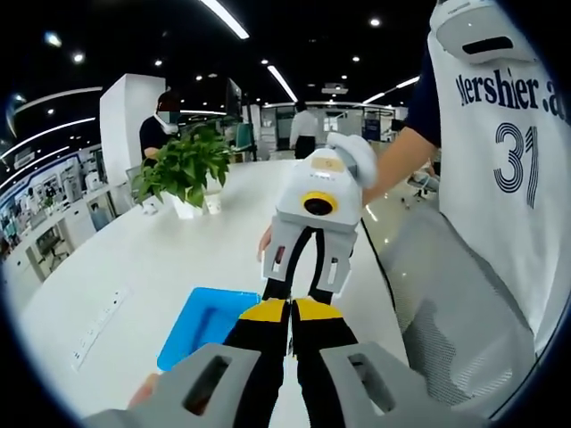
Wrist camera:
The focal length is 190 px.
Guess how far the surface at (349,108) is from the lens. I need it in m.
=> 5.155
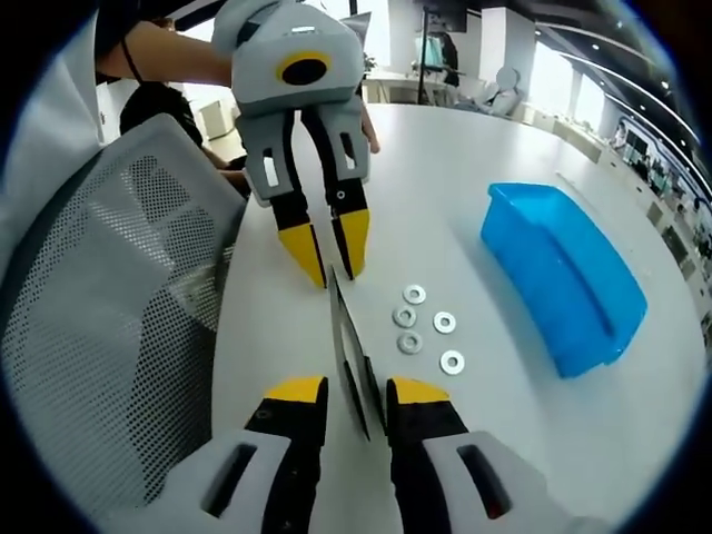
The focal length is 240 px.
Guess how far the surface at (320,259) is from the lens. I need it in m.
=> 0.156
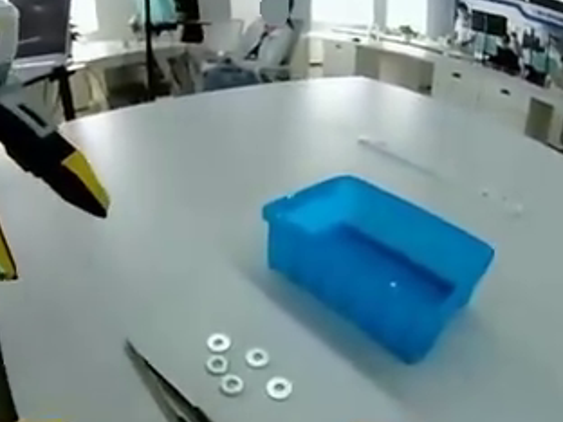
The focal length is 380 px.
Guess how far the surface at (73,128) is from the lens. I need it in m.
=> 0.673
